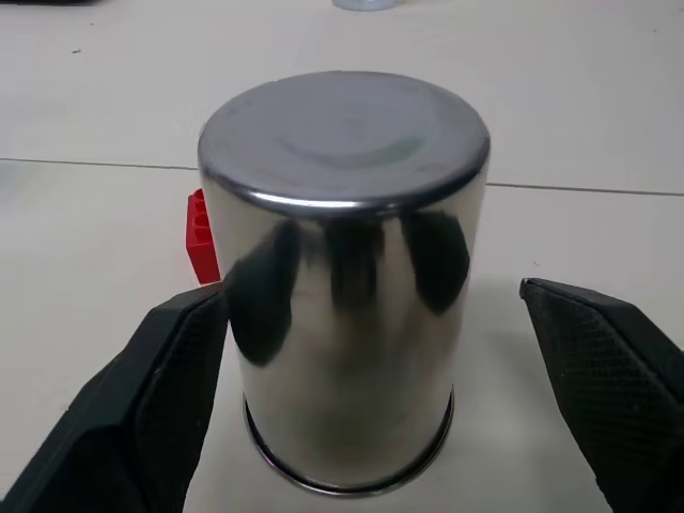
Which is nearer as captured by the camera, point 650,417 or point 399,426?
point 650,417

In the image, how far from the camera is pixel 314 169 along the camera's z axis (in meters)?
0.065

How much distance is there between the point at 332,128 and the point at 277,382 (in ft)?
0.170

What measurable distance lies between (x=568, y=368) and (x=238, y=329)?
65 millimetres

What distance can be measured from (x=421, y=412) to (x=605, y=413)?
37mm

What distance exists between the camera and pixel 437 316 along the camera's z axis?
82 millimetres

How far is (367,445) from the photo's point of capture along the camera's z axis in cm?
9.3

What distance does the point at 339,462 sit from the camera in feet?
0.318

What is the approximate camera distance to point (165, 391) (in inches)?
2.47

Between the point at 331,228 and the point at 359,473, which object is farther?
the point at 359,473

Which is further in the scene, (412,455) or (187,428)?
(412,455)

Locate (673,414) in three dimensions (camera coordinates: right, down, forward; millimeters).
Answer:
(46, 22, 57)

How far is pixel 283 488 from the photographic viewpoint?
10.1 cm

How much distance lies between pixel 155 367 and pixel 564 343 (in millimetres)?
75

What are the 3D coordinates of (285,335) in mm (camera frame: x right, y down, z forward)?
(-9, 14, 77)

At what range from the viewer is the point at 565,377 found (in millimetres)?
82

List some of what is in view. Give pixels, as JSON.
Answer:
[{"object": "cup", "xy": [345, 279]}]

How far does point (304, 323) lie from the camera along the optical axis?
0.074 meters
